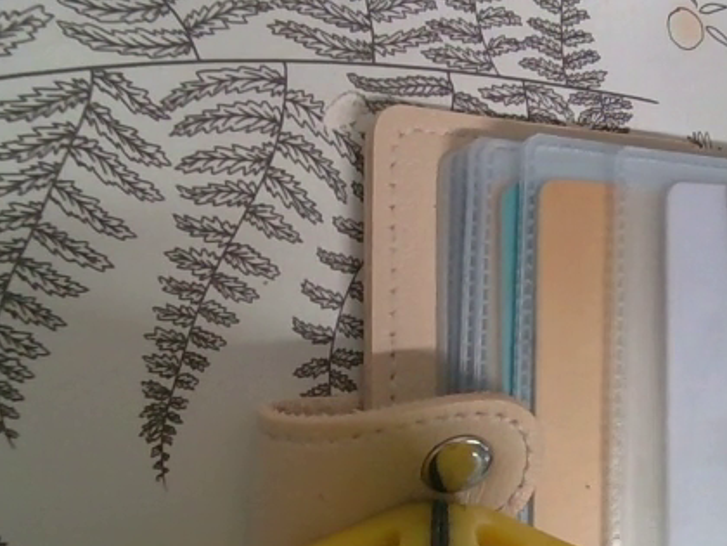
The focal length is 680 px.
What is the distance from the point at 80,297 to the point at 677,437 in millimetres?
87

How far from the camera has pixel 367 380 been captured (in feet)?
0.307

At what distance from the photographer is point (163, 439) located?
3.44 inches

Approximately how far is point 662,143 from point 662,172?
19 mm

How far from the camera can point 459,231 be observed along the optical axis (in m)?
0.094

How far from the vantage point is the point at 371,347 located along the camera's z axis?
0.304 ft

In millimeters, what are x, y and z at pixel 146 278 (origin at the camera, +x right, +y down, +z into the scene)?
(-27, 1, 88)

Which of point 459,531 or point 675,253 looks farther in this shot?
point 675,253

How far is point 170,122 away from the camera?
90 mm

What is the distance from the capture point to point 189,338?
0.292 ft

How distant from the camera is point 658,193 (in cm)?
9.9

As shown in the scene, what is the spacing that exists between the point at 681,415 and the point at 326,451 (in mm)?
55

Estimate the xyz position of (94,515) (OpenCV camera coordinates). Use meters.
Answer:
(-0.033, 0.030, 0.084)

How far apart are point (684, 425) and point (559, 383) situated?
23 mm

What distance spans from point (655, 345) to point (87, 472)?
80 millimetres

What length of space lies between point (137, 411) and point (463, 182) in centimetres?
5.2

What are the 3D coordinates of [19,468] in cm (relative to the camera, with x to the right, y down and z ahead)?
(-4.0, 2.3, 8.2)

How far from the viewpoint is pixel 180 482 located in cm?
8.8

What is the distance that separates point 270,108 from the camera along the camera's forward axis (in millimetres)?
94
